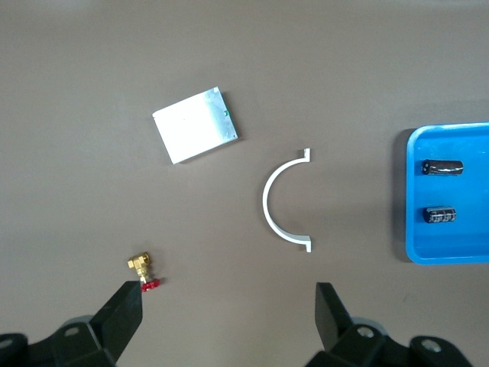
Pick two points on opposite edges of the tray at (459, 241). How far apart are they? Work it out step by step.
Real size ≈ 26.1 cm
Edges: (447, 125), (447, 263)
Size in the image = 263 − 125 = 138 px
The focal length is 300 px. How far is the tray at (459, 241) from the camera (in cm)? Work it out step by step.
Distance from the camera = focal length × real size / size in the image = 300 × 26.1 / 138 = 56.7 cm
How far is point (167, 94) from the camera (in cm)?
57.0
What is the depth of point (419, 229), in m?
0.583
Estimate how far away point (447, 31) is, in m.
0.540
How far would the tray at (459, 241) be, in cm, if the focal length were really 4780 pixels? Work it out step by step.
Distance from the camera = focal length × real size / size in the image = 4780 × 26.1 / 138 = 904.0 cm
